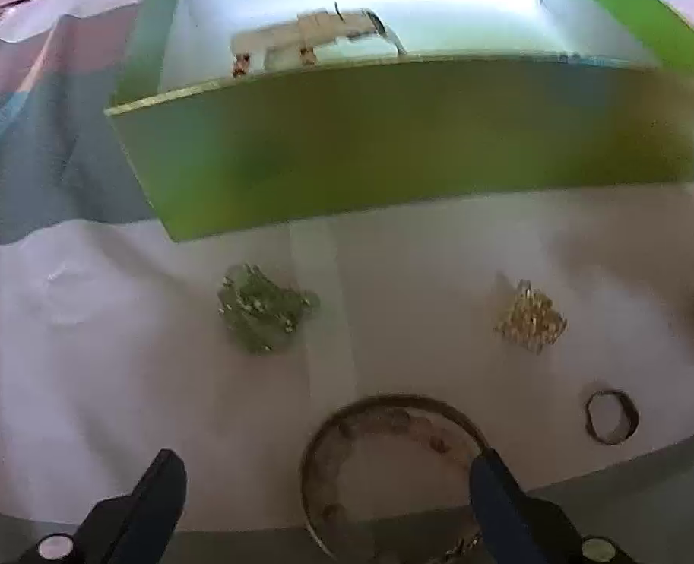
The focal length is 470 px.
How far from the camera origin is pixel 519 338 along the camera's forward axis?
6.20 inches

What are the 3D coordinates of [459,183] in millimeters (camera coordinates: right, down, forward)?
(46, -41, 185)

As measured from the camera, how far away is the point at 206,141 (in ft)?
0.470

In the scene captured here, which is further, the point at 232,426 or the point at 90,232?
the point at 90,232

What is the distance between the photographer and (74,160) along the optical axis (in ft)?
0.704

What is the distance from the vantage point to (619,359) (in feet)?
0.504

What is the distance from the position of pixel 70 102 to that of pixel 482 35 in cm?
26.8

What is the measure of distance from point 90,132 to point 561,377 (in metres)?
0.261

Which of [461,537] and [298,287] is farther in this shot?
[298,287]

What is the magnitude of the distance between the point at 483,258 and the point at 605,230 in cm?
6.4

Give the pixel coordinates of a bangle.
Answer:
(391, 497)

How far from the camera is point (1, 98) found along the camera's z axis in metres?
0.263

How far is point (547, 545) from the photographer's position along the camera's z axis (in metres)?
0.070

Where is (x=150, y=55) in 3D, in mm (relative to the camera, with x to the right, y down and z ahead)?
(-82, -99, 172)

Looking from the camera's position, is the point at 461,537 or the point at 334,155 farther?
the point at 334,155

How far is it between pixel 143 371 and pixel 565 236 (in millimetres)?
175

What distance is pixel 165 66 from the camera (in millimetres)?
197

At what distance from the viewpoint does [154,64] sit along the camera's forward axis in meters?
0.177
